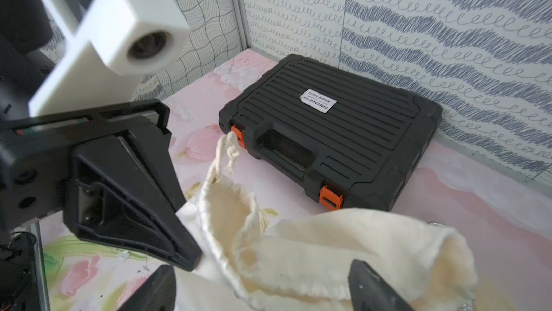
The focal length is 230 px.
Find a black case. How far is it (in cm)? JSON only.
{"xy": [351, 151], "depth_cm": 38.8}
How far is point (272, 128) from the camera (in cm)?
46.0
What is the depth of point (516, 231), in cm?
34.9
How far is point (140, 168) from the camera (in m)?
0.127
